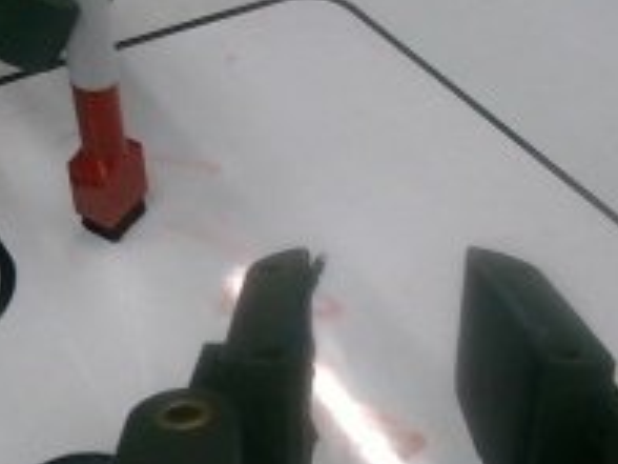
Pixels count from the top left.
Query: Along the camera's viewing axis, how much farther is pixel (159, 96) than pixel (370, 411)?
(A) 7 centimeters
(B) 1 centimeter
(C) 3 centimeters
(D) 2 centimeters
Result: A
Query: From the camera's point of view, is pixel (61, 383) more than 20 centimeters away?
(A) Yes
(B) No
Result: B
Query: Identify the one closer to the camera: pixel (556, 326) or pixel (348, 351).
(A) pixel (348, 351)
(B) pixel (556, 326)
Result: B
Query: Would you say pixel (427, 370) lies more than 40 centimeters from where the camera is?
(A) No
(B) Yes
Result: A
